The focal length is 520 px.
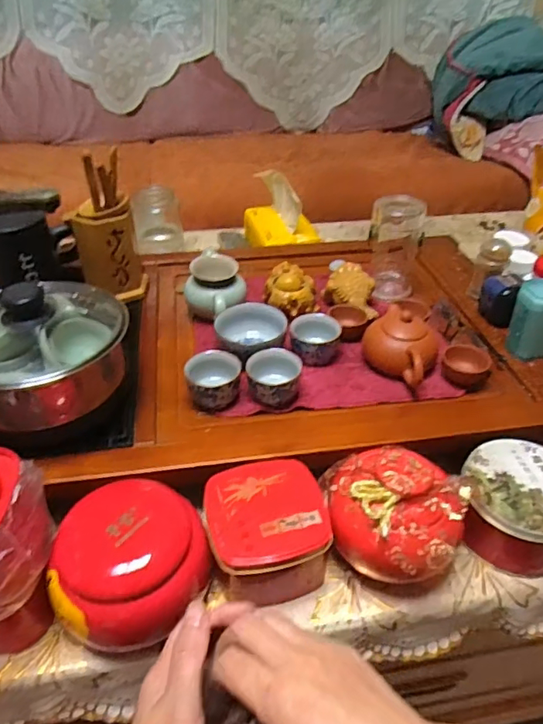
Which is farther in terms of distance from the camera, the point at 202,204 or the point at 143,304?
the point at 202,204

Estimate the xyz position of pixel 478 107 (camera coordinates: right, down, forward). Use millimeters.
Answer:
(622, -766, 1568)

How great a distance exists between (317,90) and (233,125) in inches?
11.94

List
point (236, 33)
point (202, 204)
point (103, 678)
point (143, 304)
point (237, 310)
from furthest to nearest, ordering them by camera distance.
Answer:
point (236, 33) > point (202, 204) > point (143, 304) > point (237, 310) > point (103, 678)

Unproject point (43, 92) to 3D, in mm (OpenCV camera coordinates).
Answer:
(-700, -829, 1605)

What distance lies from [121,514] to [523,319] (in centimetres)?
45.5

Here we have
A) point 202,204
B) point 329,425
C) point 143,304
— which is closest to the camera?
point 329,425

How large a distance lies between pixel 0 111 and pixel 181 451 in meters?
1.596

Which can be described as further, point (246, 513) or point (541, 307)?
point (541, 307)

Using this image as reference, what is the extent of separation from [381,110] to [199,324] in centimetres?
152.4

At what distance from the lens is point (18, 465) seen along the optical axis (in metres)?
0.377

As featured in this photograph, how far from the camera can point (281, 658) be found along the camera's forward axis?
28.6cm

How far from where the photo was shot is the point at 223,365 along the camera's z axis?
535 mm

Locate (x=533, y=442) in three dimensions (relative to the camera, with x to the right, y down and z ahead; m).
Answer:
(0.251, 0.077, 0.500)

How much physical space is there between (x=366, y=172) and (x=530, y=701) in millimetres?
1295

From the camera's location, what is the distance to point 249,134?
5.753 feet

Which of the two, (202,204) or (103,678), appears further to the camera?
(202,204)

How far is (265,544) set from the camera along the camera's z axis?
407 mm

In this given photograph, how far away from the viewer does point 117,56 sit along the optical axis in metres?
1.624

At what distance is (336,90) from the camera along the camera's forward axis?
5.801 feet

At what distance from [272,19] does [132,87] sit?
50.0 centimetres

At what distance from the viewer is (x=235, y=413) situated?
53.5cm

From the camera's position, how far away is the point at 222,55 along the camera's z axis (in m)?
1.666
